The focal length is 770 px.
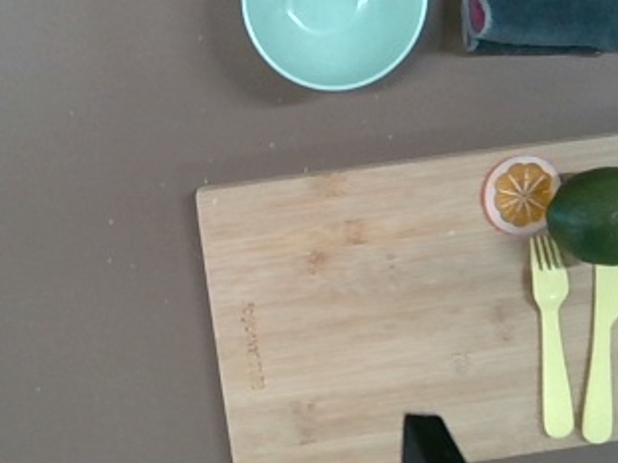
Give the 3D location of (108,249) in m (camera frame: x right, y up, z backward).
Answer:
(-0.149, -0.013, -0.562)

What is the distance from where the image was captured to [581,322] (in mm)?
602

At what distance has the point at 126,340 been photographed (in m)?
0.580

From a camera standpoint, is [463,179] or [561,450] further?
[561,450]

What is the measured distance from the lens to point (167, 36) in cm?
53.0

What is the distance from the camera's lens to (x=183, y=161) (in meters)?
0.553

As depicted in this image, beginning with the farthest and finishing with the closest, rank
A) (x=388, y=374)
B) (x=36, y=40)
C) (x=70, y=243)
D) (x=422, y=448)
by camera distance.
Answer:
(x=388, y=374) > (x=70, y=243) > (x=36, y=40) > (x=422, y=448)

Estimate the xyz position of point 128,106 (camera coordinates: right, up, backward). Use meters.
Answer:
(-0.130, 0.090, -0.538)

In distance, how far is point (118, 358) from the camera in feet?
1.912

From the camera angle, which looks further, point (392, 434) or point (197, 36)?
point (392, 434)

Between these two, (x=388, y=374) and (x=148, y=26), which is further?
(x=388, y=374)

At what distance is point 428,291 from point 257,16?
0.236 metres

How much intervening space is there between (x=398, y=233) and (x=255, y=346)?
0.134m

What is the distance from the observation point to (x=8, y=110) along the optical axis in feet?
1.734

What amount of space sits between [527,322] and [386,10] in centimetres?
25.6

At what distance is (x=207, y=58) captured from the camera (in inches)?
21.14

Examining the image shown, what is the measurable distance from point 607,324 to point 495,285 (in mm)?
90

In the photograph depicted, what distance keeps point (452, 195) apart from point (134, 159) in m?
0.231

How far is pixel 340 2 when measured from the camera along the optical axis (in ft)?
1.725

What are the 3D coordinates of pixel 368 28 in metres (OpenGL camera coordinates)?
(0.041, 0.139, -0.524)

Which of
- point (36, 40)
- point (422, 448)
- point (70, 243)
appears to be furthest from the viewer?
point (70, 243)

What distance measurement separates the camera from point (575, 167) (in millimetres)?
572

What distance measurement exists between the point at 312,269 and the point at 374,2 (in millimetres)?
194
